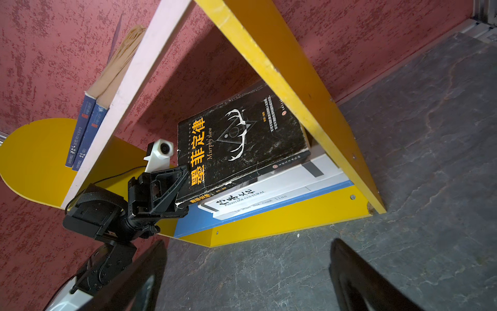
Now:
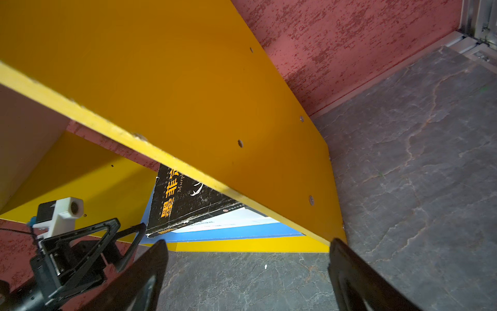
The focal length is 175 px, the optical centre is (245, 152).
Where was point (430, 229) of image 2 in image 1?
[450, 187]
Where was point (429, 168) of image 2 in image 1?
[448, 137]
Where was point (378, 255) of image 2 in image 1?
[403, 213]
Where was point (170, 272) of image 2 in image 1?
[205, 251]
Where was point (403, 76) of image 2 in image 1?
[420, 62]
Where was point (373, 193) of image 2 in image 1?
[396, 164]
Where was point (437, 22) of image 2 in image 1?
[451, 11]
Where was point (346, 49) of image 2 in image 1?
[366, 42]
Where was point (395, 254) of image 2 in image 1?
[419, 210]
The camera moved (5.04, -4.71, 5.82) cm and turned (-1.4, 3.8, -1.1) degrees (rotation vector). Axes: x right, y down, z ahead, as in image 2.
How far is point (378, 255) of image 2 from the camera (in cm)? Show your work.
Same point in image 1: (403, 213)
Lens distortion: small, but non-square pixels can throw off triangulation
Estimated depth ~ 25.8 cm
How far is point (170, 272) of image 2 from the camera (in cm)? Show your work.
Same point in image 1: (205, 251)
Lens distortion: small, but non-square pixels can throw off triangulation
Estimated depth ~ 54.3 cm
